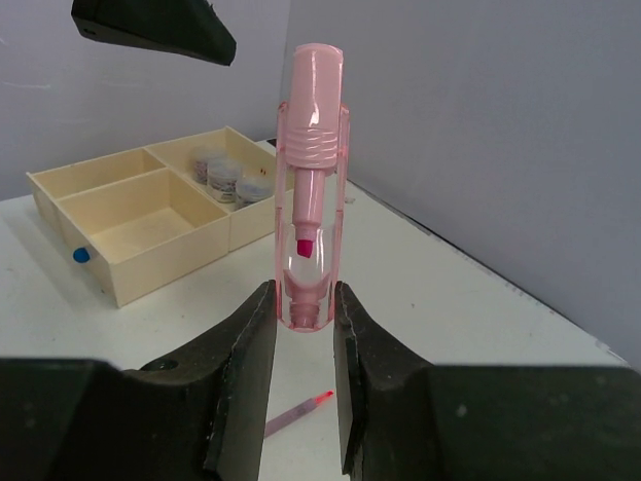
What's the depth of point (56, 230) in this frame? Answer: 55.0 centimeters
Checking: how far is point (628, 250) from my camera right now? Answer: 54.5 centimeters
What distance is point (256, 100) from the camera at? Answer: 87.7 centimeters
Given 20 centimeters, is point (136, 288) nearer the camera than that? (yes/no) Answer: no
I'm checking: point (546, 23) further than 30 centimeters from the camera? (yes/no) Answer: yes
